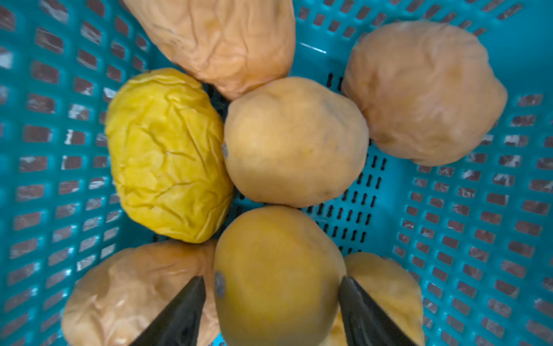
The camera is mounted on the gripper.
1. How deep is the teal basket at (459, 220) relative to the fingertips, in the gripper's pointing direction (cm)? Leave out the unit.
3.8
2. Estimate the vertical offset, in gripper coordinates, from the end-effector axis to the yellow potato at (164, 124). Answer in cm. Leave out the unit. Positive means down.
-6.8
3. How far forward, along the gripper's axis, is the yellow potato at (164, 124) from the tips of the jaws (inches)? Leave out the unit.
0.9
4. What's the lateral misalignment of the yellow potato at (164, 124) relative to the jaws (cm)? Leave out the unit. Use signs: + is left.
4.7
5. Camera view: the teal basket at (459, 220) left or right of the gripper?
right
